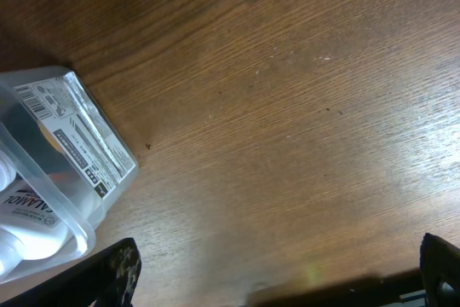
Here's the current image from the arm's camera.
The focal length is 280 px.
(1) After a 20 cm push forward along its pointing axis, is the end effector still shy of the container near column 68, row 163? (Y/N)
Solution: N
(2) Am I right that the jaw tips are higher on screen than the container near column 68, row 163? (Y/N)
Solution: N
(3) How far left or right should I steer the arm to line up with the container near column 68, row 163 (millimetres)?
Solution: left 138 mm
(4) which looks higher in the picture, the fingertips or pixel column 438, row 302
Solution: the fingertips
